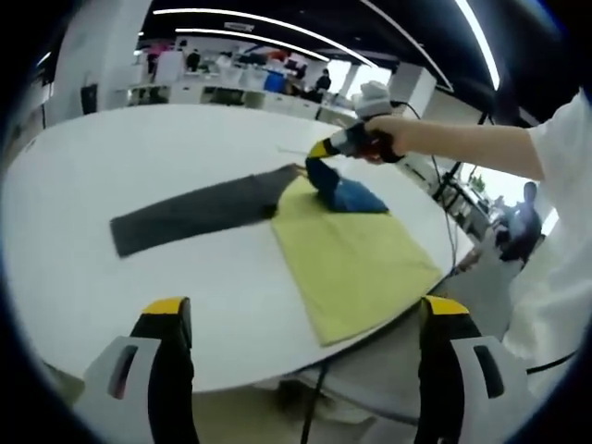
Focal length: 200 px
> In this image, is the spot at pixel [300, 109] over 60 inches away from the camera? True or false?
True.
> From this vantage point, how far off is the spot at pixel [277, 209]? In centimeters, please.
37.0 centimeters from the camera.
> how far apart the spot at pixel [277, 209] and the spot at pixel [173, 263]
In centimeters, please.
Looks like 21.3 centimeters.
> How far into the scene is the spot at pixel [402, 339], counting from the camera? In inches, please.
Roughly 9.7 inches from the viewpoint.
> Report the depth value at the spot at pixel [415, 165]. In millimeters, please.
Its depth is about 4606 millimeters.
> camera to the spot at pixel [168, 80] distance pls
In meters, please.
1.420 meters or so.
